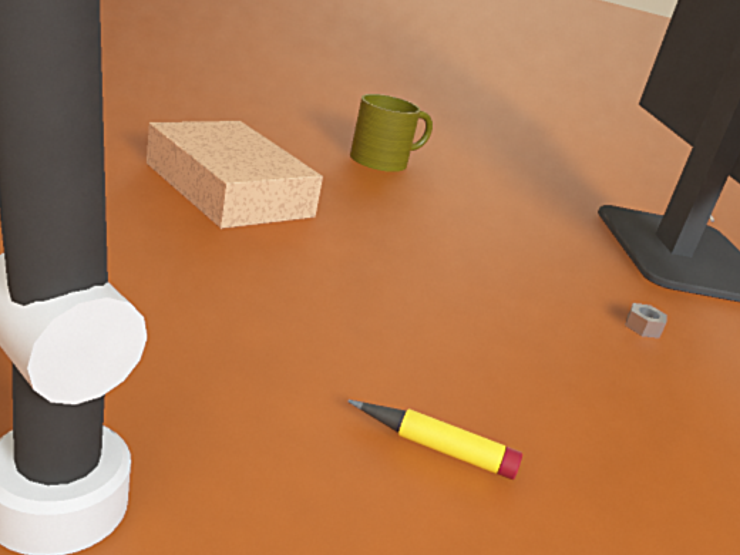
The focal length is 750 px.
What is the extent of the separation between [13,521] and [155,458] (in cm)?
9.5

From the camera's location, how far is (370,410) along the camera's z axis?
0.49 metres

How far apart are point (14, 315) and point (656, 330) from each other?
1.854 ft

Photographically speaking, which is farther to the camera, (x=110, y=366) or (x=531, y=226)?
(x=531, y=226)

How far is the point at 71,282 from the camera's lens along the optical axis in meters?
0.30

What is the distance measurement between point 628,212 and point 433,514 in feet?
2.17

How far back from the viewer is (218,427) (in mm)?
460

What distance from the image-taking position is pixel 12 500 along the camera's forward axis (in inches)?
13.31

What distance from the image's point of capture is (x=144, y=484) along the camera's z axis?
407mm

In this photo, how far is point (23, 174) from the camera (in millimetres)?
274

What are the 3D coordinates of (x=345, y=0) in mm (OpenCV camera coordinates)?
(-75, -840, 2268)

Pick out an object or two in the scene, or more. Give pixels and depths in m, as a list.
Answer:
- nut (646, 320): 0.685 m
- mug (387, 133): 0.929 m
- marker (447, 439): 0.473 m

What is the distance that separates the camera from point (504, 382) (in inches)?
22.59

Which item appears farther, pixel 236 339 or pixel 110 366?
pixel 236 339

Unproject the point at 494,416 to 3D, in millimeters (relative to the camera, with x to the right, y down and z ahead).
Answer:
(89, 99, 531)

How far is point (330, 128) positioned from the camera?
1066mm

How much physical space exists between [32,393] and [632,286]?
0.63m
